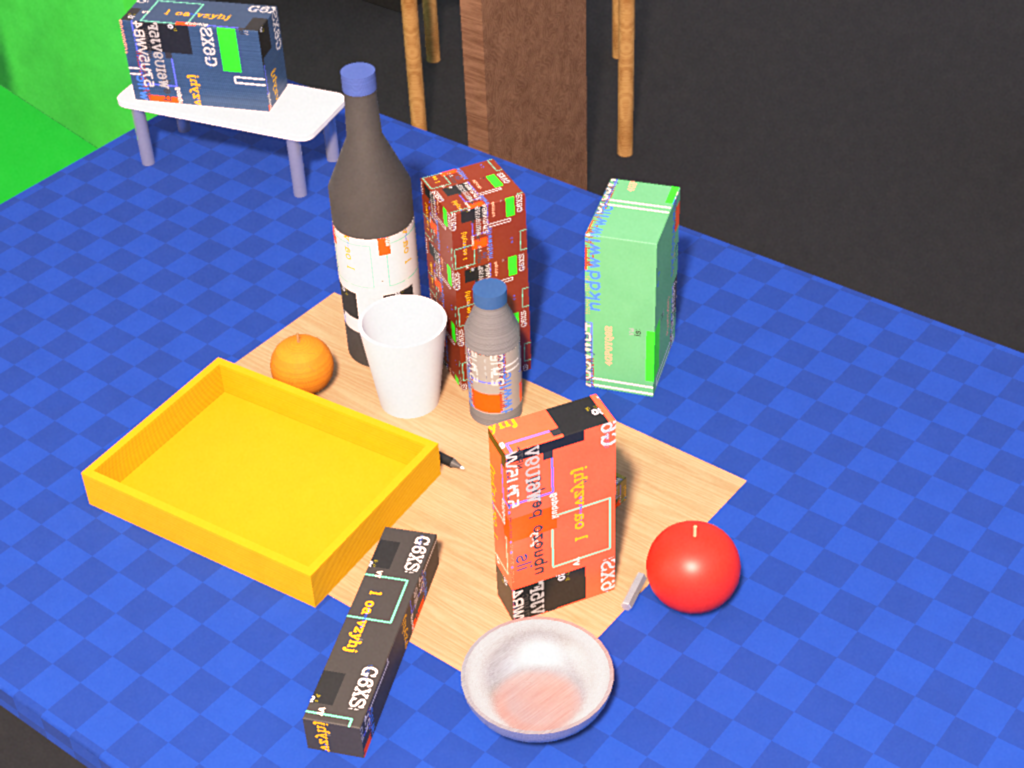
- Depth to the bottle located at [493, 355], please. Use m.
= 1.45
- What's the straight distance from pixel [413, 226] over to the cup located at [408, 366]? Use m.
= 0.14
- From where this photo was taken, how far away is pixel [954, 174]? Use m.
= 2.93
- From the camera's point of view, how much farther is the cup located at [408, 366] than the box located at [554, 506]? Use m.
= 0.22
